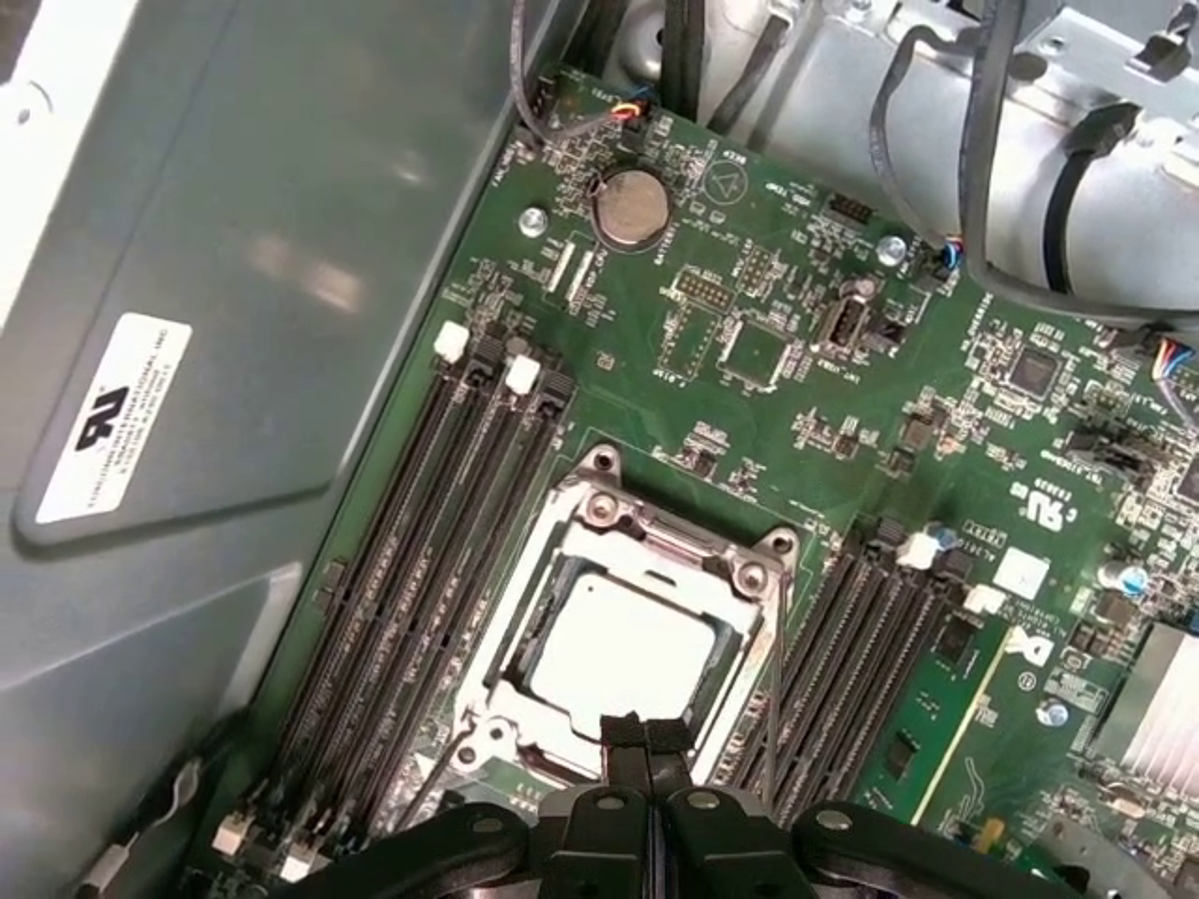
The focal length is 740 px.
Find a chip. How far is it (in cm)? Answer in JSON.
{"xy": [628, 647], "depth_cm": 20.4}
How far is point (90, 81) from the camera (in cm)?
6.1
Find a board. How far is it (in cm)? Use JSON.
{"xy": [750, 244], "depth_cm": 20.8}
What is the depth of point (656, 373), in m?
0.209
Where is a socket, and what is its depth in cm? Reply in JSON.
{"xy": [680, 527], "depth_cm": 20.6}
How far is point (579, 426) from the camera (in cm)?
21.0
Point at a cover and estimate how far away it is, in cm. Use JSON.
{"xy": [510, 647], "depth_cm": 20.7}
